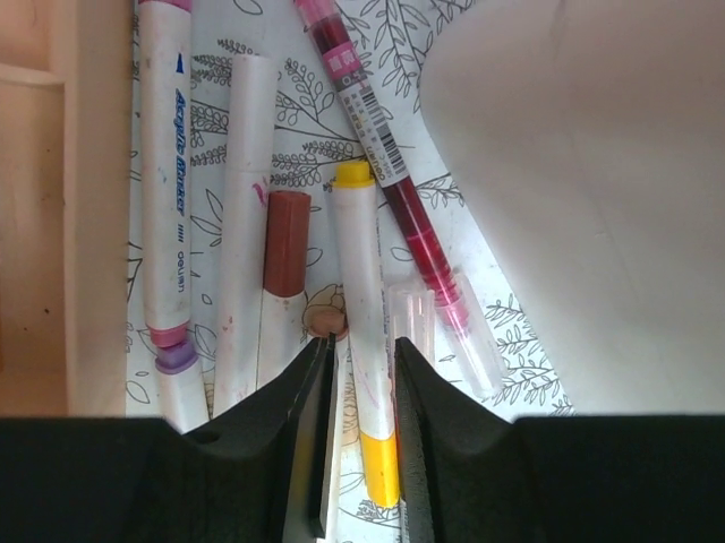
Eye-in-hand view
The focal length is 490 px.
If you stretched a string from the red pen @ x=399, y=192 straight to the brown-capped marker @ x=284, y=243, how long would it be? Use meters. No need to be exact.

0.04 m

Where along the depth axis is point x=41, y=327, counting from the camera? Use meters. No need to be exact.

0.13 m

How far would I have to move to get from point x=95, y=92 to the purple-tipped marker @ x=165, y=192 in a straight line? Use meters. No need to be exact.

0.03 m

How much distance separates the camera from the brown-capped marker @ x=284, y=243? Use meters. No need to be exact.

0.14 m

What's the depth of the purple-tipped marker @ x=165, y=192 in this frame? Use meters. No need to be exact.

0.13 m

